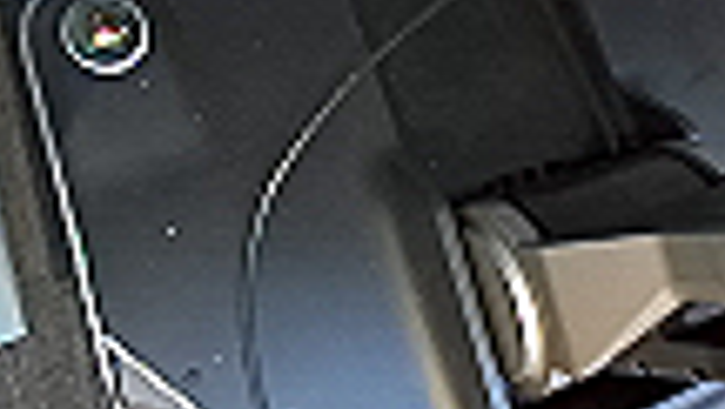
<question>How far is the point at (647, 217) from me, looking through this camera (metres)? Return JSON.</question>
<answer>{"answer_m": 0.31}</answer>
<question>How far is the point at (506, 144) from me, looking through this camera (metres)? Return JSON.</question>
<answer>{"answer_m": 0.48}</answer>
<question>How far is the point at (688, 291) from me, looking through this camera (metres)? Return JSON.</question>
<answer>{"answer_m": 0.25}</answer>
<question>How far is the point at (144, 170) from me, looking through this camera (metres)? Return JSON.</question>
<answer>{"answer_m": 0.39}</answer>
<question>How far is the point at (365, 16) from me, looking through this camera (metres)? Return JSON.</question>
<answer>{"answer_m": 0.49}</answer>
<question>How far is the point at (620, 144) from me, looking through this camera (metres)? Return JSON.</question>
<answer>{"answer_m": 0.49}</answer>
